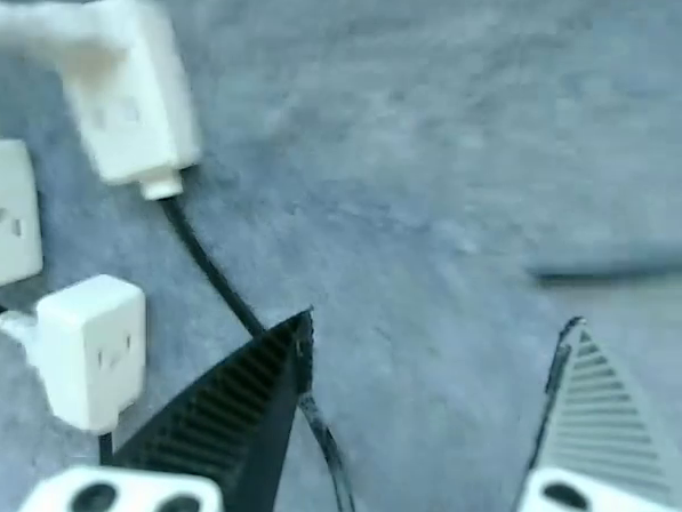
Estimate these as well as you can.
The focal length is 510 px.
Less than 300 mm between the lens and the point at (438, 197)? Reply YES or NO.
YES
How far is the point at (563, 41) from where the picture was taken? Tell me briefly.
Estimated at 132 mm.
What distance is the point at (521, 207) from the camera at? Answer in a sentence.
I'd estimate 145 mm.
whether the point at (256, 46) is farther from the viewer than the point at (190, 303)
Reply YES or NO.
NO
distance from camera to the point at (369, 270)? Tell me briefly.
Approximately 160 mm.
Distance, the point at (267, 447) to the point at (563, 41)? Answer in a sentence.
My estimate is 120 mm.
